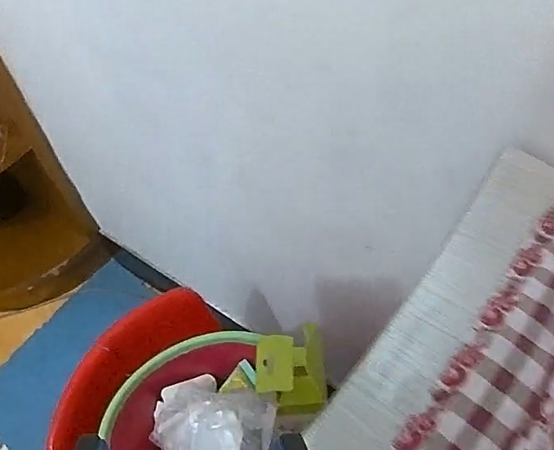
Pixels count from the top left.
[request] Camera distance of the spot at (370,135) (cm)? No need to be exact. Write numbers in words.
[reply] Forty-two centimetres
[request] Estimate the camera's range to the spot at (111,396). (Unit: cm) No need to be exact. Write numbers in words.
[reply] Fifty-seven centimetres
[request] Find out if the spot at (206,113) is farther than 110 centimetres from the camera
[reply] No
